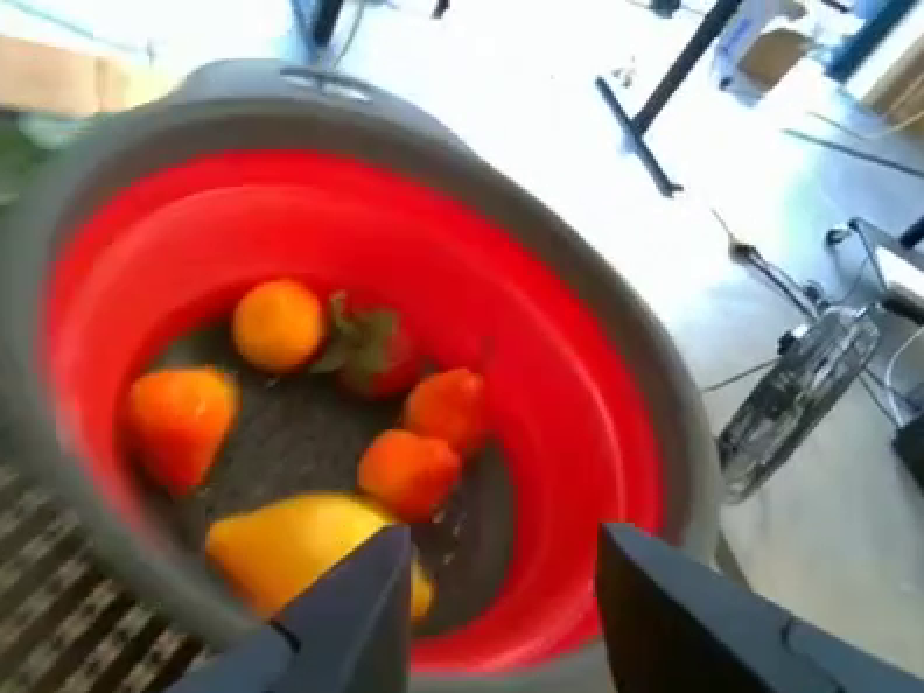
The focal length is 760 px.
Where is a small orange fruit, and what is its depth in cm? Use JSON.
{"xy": [281, 313], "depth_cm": 25.6}
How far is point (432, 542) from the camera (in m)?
0.258
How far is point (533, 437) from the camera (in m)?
0.269
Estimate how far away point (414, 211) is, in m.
0.270
